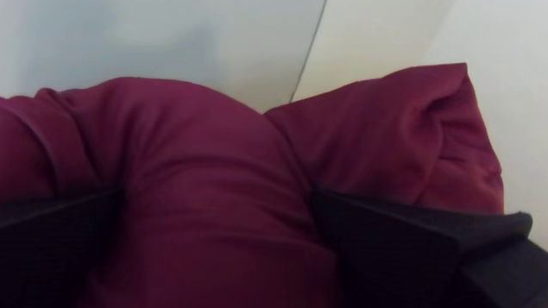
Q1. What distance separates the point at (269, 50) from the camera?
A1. 51.9 cm

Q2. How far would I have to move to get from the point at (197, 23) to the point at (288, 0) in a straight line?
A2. 17.1 cm

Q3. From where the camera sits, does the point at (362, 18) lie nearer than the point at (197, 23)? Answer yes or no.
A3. no

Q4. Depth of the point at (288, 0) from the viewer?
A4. 45.0 cm

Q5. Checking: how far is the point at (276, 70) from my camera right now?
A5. 58.2 cm

